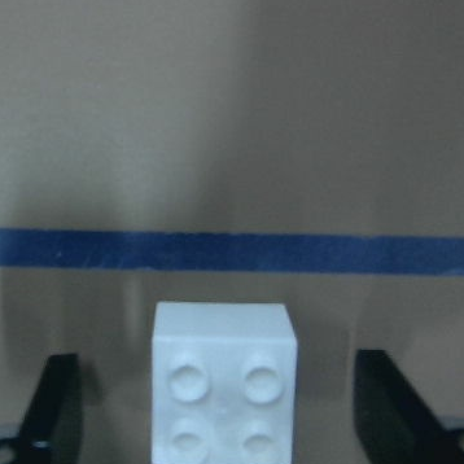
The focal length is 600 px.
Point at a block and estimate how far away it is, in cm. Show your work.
Pixel: (223, 355)
Opposite edges: (151, 384), (294, 386)
Size in the image = sqrt((294 - 151)^2 + (386 - 384)^2) = 143 px
True size ≈ 3.4 cm
Distance = focal length * true size / size in the image = 600 * 3.4 / 143 = 14.3 cm
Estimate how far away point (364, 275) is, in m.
0.160
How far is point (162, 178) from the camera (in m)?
0.158
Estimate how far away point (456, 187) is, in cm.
15.6
